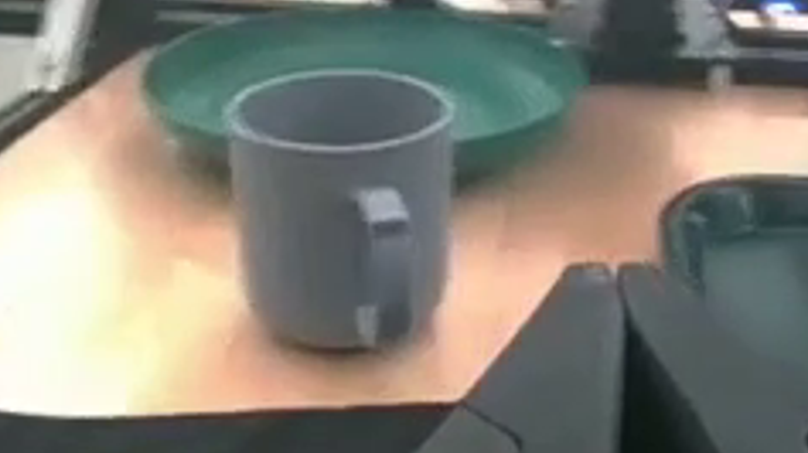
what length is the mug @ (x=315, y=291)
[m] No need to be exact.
Approximately 0.12 meters
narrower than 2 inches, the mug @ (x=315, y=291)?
No
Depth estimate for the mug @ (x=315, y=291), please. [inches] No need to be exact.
Approximately 16 inches
